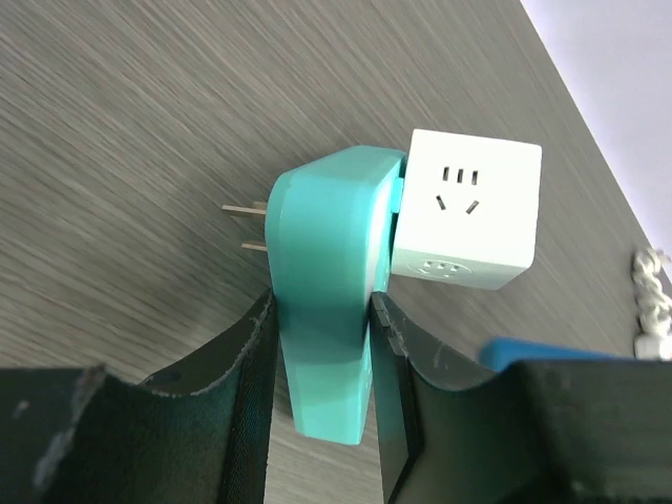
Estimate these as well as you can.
A grasp on the white cube plug seen at (465,231) requires a jaw opening of about 2.3 inches.
Of the white cube plug seen at (465,231) and the teal socket block, the camera is farther from the white cube plug.
